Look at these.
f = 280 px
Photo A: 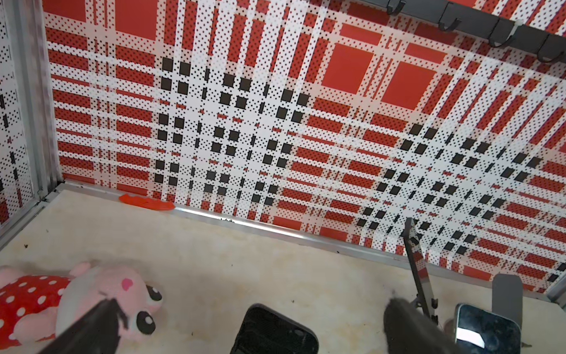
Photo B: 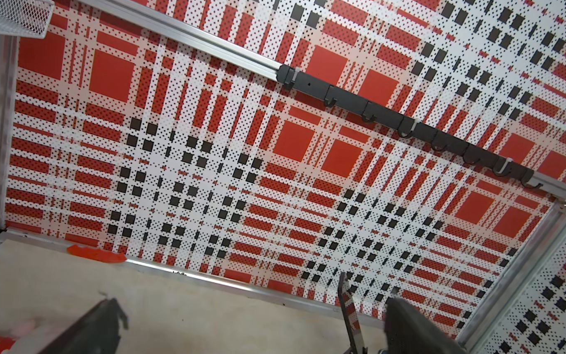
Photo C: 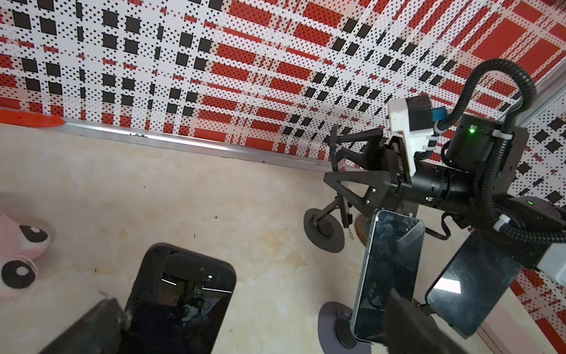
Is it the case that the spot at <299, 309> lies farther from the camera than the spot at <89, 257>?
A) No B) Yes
B

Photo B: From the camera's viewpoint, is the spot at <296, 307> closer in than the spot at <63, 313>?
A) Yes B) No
B

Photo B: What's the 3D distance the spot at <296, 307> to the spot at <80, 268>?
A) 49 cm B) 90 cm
A

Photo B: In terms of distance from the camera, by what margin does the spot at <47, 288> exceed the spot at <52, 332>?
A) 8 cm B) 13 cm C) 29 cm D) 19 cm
B

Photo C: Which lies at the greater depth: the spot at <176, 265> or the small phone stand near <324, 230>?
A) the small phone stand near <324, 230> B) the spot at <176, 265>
A

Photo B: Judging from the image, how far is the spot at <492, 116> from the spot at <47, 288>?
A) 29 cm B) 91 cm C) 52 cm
B

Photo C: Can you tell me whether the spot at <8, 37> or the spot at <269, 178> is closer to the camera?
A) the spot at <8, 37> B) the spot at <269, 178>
A

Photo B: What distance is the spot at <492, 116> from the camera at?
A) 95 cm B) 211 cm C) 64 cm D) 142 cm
C

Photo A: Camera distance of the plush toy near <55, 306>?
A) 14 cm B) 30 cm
B

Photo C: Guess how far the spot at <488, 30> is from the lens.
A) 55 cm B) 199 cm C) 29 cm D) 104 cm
A

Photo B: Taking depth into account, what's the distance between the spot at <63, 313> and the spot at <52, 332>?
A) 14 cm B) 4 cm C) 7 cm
A

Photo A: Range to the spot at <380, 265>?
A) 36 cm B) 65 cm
B

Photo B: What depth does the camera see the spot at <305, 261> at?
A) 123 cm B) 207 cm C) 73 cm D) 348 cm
C

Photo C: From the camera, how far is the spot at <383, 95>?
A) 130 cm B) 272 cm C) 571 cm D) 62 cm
D

